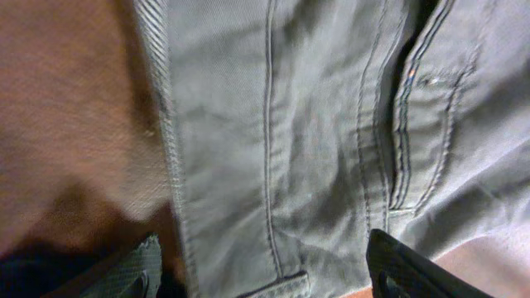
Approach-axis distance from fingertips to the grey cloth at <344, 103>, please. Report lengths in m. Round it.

Around 0.06 m forward.

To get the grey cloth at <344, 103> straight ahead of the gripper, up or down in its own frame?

It's up in the gripper's frame.

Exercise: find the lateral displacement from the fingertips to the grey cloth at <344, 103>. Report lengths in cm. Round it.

Around 4 cm to the right.

